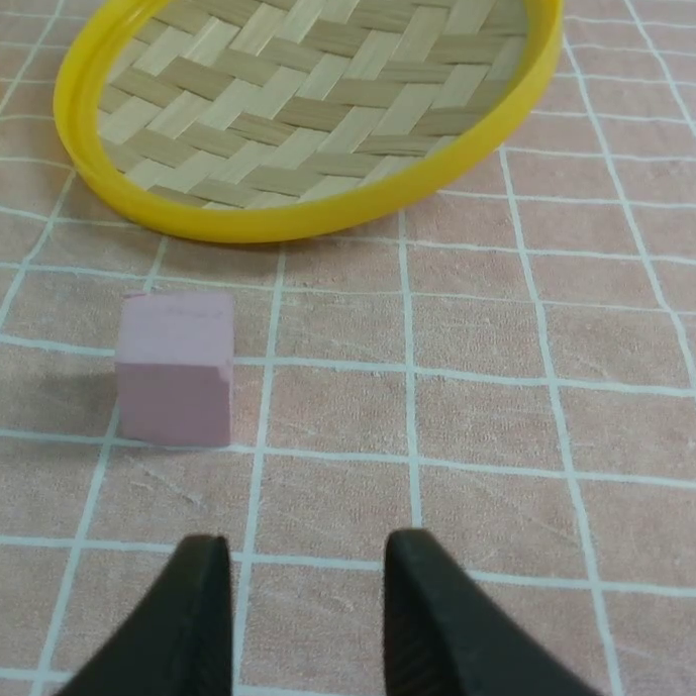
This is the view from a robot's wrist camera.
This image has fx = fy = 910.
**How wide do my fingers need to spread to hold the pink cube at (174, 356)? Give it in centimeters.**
3.3 cm

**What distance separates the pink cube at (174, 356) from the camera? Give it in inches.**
10.4 in

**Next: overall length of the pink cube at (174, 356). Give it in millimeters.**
47 mm

